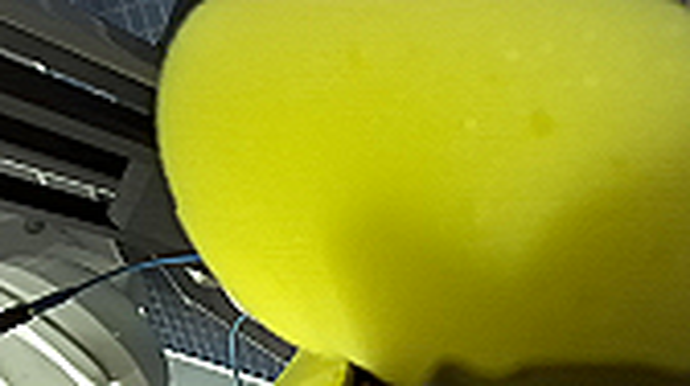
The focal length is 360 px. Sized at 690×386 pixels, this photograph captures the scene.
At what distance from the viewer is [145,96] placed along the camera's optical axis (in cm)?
23.5

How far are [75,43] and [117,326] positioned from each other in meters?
0.514

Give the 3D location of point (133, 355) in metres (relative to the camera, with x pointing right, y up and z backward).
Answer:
(-0.316, -0.249, -0.558)

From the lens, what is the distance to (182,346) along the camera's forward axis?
1.306 metres

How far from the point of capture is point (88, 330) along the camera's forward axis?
0.541 m

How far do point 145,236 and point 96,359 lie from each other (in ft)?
1.278

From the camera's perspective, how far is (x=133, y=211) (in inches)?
9.84

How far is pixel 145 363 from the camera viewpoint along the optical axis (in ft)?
1.860

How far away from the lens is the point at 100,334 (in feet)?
1.791

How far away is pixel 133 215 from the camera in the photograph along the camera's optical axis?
253mm

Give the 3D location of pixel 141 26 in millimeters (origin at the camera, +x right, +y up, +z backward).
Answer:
(-409, 359, -754)

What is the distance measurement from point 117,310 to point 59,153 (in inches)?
16.51

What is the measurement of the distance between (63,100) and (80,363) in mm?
493

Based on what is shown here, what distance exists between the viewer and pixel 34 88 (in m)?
0.186

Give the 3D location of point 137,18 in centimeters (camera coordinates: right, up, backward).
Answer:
(-41.6, 37.5, -75.0)

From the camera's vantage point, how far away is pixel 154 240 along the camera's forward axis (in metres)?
0.279
